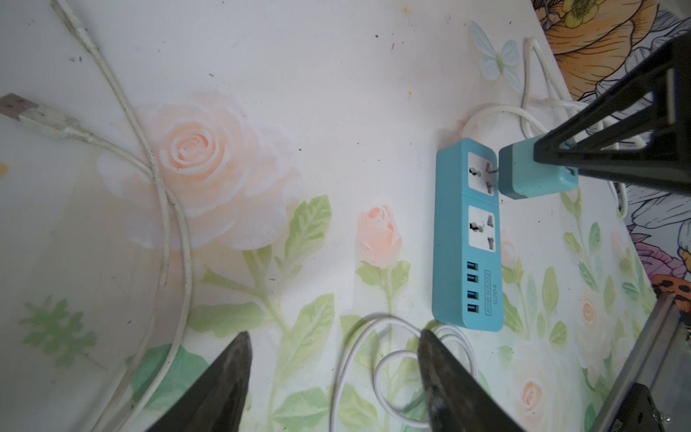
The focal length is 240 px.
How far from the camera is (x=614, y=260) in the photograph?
0.365 meters

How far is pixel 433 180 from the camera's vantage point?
24.6cm

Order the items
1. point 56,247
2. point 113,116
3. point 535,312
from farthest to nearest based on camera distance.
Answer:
point 535,312 > point 113,116 > point 56,247

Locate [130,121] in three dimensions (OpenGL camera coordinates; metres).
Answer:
(-0.132, 0.052, -0.154)

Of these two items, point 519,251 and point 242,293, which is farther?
point 519,251

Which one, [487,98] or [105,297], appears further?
[487,98]

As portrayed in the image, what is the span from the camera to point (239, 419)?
0.078 m

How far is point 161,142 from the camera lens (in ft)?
0.519

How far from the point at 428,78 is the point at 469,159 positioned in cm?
10.8

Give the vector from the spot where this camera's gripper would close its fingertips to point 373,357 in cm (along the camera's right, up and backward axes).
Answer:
(2.7, -5.7, -9.2)

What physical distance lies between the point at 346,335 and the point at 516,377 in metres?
0.196

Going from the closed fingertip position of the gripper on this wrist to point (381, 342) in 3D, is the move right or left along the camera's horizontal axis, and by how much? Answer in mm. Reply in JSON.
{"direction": "right", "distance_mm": 34}

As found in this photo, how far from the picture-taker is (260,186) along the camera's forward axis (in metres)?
0.178

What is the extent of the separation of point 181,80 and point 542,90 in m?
0.480

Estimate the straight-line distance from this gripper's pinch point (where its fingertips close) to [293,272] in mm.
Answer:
87

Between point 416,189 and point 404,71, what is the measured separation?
124 millimetres

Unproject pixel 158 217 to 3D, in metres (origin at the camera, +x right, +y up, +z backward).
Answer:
(-0.111, -0.005, -0.150)

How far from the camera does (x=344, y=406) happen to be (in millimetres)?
172

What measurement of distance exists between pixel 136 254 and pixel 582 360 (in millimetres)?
458

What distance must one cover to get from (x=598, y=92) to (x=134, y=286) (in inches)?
27.23

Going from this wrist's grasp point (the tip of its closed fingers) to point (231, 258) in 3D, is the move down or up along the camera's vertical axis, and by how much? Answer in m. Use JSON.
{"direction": "up", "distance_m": 0.020}

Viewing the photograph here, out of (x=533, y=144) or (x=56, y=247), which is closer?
(x=56, y=247)

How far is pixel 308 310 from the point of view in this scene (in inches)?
6.88

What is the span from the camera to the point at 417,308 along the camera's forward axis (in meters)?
0.211

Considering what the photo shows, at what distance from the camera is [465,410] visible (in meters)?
0.065

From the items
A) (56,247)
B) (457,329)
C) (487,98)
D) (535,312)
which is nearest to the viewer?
(56,247)

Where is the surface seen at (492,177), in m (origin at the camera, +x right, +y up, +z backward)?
(0.150, 0.029, -0.236)
